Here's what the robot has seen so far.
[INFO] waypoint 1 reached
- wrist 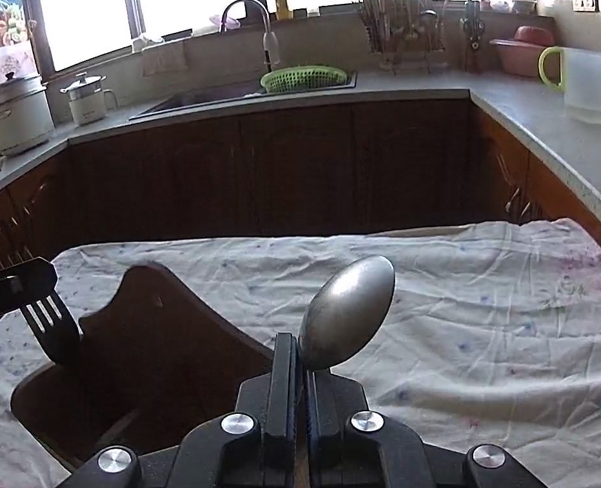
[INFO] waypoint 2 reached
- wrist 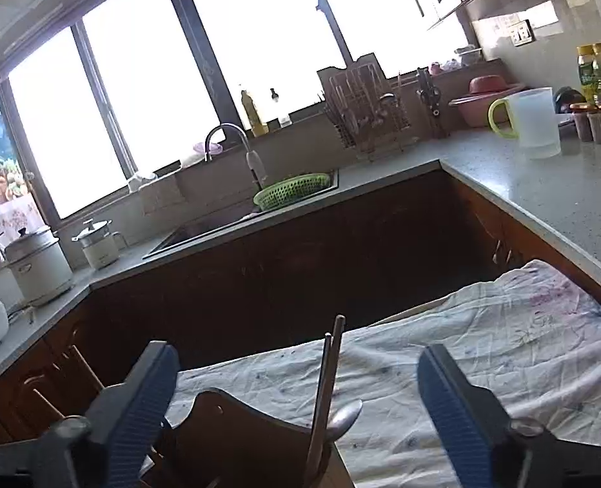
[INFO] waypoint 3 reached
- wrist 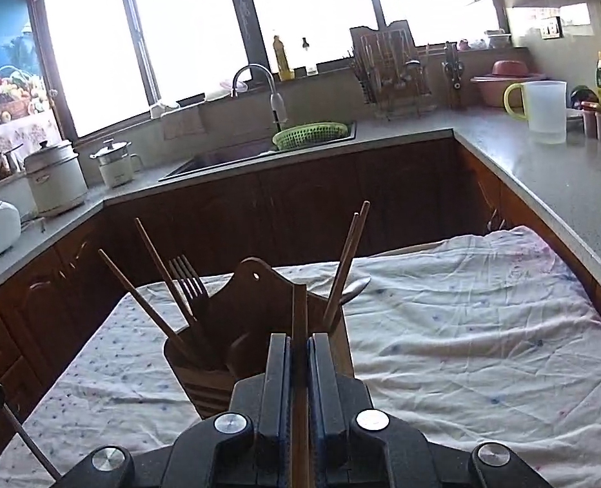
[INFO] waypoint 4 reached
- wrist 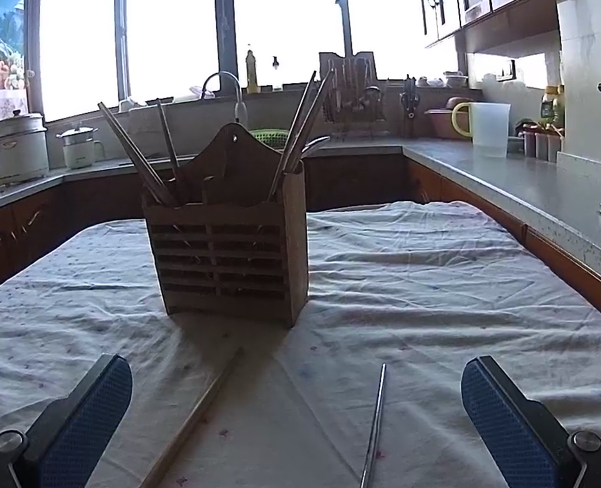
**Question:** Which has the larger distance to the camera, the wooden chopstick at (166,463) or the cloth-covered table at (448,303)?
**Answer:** the cloth-covered table

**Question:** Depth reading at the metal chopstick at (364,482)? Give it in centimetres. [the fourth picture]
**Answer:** approx. 17.7 cm

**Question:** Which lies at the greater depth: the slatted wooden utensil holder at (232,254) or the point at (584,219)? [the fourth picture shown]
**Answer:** the point at (584,219)

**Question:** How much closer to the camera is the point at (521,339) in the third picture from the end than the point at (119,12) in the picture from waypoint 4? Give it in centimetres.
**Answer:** 134.2 cm

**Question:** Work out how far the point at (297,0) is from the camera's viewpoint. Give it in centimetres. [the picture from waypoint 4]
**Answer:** approx. 179.7 cm

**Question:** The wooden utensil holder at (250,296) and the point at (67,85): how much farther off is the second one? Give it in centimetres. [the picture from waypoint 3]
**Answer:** approx. 155.3 cm

